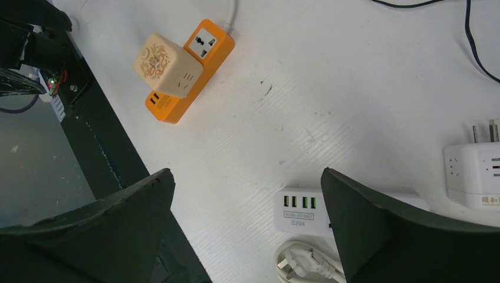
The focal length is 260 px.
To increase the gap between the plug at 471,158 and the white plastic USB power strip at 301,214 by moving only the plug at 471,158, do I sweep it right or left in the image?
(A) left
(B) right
(B)
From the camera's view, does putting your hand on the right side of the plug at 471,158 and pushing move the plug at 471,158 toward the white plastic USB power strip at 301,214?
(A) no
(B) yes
(B)
